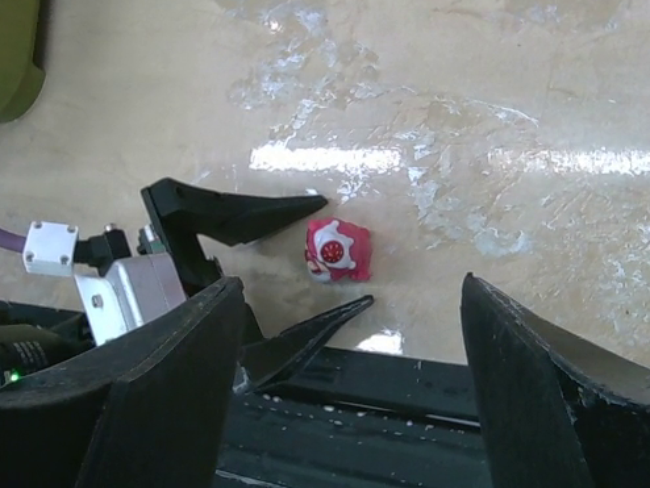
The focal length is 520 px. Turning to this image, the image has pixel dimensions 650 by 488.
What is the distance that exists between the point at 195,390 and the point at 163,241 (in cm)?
18.7

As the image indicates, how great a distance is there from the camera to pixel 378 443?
348 mm

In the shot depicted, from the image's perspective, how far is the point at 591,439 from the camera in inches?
2.67

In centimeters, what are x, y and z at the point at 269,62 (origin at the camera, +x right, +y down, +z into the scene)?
(-4.3, -13.9, 39.5)

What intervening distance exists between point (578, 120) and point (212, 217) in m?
0.23

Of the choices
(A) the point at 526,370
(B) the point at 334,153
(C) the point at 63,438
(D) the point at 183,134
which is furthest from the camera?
(D) the point at 183,134

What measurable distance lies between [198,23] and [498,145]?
26.5 cm

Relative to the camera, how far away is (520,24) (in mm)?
319

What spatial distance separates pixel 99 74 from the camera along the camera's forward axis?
46.6cm

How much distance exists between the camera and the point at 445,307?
0.34 metres

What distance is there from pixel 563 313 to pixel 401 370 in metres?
0.11

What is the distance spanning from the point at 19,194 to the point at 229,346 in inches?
18.02

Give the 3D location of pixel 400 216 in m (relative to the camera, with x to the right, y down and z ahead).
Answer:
(0.052, -0.019, 0.349)

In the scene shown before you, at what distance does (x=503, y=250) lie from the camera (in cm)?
32.1

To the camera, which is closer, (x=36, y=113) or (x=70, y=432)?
(x=70, y=432)

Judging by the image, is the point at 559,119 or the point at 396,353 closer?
the point at 559,119

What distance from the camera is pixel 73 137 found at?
1.565ft

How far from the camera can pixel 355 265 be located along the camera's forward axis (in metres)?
0.33

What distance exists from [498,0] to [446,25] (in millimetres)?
36

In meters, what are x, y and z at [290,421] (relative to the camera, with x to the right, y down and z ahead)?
(-0.024, 0.127, 0.375)

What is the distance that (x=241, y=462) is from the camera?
38.7cm

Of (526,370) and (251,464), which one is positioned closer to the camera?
(526,370)

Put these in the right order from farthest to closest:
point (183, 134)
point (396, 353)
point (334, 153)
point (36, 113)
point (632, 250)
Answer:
point (36, 113) → point (183, 134) → point (334, 153) → point (396, 353) → point (632, 250)
